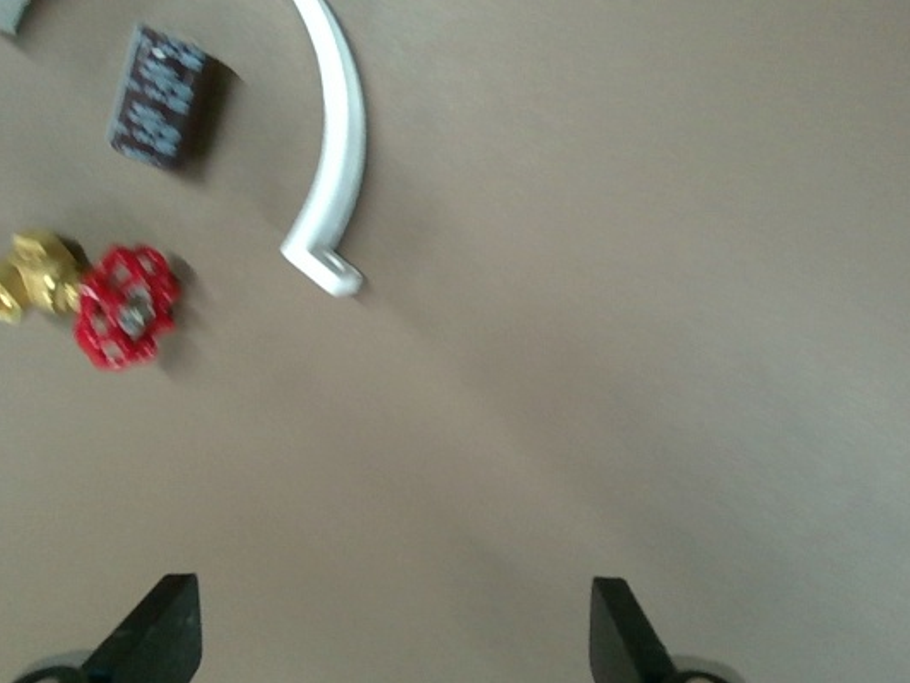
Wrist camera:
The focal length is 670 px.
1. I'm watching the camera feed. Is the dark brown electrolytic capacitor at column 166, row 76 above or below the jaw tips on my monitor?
Above
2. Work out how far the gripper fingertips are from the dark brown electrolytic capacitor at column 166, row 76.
About 20.5 cm
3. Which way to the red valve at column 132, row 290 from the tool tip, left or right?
Left
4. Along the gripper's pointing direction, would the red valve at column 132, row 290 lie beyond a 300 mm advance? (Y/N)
N
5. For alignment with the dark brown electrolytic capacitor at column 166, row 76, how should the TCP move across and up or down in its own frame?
8.9 cm left; 16.0 cm up
